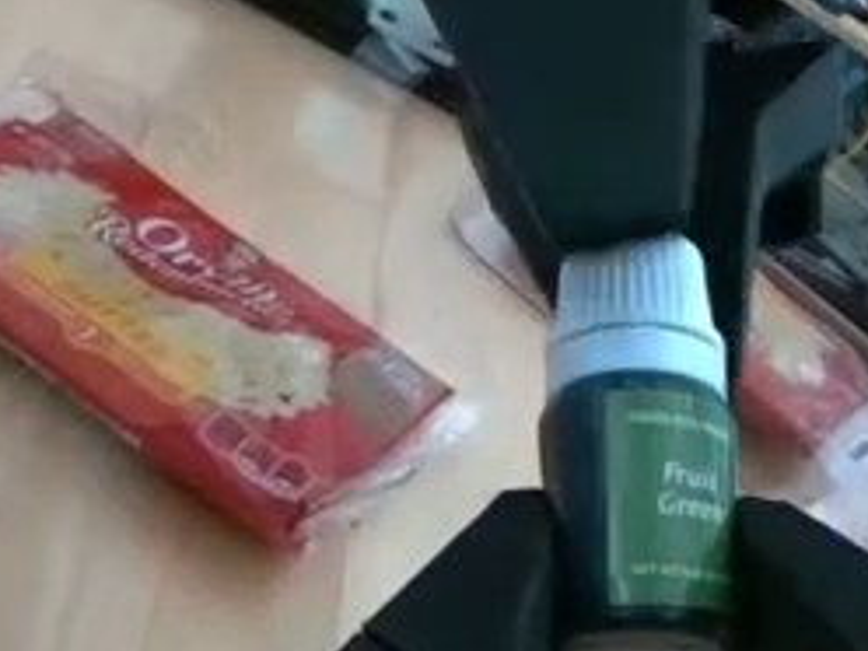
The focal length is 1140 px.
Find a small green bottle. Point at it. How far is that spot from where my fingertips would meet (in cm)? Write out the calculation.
Where the fingertips would meet: at (635, 535), depth: about 10.9 cm
Small green bottle: at (638, 428), depth: about 10.0 cm
Forward = object depth - fingertip depth = 10.0 - 10.9 = -0.9 cm
Right of the fingertips: about -0.1 cm
Down from the fingertips: about -1.1 cm
Straight-line distance = sqrt(forward^2 + right^2 + down^2) = sqrt((-0.9)^2 + (-0.1)^2 + (-1.1)^2) = 1.4 cm
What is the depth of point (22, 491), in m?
0.267
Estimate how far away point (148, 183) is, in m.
0.362
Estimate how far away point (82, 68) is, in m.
0.417
